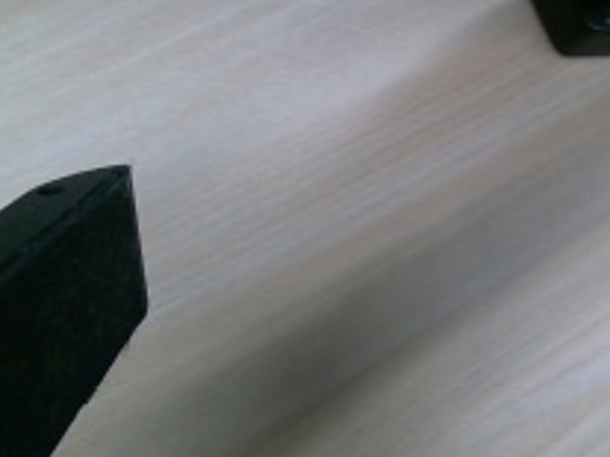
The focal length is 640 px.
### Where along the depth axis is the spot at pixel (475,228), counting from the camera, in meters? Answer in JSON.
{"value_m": 0.159}

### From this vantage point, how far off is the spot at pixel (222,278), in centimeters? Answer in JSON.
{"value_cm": 15.2}

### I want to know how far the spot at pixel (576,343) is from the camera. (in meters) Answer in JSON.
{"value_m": 0.154}

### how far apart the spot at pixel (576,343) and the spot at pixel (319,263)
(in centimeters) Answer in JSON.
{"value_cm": 6.7}

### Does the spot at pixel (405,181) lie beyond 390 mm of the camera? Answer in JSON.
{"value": false}

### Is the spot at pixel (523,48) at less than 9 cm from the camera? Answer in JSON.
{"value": false}

